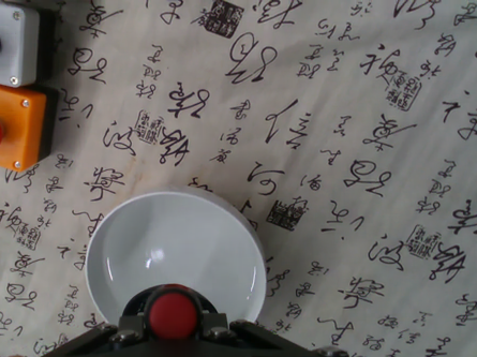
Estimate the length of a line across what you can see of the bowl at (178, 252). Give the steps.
Actual size: about 17.7 cm
Opposite edges: (86, 256), (261, 253)
Apparent size = sqrt((261 - 86)^2 + (256 - 253)^2) = 175 px
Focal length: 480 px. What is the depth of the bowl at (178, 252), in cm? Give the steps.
Depth = focal length * actual size / apparent size = 480 * 17.7 / 175 = 48.5 cm
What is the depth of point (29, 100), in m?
0.472
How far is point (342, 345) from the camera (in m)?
0.557
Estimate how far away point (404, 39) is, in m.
0.442
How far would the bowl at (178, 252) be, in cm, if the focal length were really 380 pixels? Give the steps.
Depth = focal length * actual size / apparent size = 380 * 17.7 / 175 = 38.4 cm
